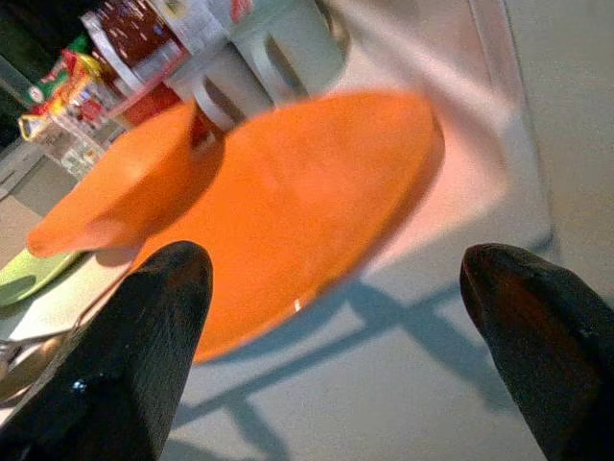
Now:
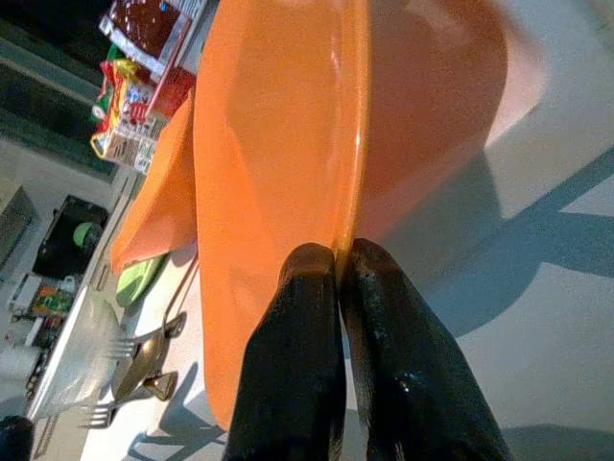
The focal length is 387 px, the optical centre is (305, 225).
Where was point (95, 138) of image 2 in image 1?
[25, 118]
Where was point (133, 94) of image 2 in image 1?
[92, 92]
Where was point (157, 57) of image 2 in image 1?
[131, 68]
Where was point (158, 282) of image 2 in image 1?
[65, 283]
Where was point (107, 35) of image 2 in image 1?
[89, 30]
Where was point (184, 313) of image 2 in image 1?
hidden
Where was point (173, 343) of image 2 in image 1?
hidden
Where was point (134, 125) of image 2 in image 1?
[79, 121]
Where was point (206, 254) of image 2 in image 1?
hidden
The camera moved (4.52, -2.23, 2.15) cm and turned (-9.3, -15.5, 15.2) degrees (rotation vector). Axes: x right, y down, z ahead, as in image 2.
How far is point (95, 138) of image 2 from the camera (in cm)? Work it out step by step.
Same point in image 1: (25, 118)
Lens distortion: small
Corrected for the turn = (25, 118) rotated by (9.3, 15.5, -15.2) degrees = (130, 127)
Shift in x = 130 - 95 = 35 px
Pixels from centre = 130 - 305 = -175 px
Depth = (focal length · move right - pixels from centre · move ahead) / shift = (387 · 4.52 - (-175) · 2.15) / 35 = (1749.24 - (-376.25)) / 35 = 2125.49 / 35 = 60.7 cm
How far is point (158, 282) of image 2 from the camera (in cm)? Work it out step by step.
Same point in image 1: (65, 283)
Lens distortion: small
Corrected for the turn = (65, 283) rotated by (9.3, 15.5, -15.2) degrees = (206, 257)
Shift in x = 206 - 158 = 48 px
Pixels from centre = 206 - 305 = -99 px
Depth = (focal length · move right - pixels from centre · move ahead) / shift = (387 · 4.52 - (-99) · 2.15) / 48 = (1749.24 - (-212.85)) / 48 = 1962.09 / 48 = 40.9 cm
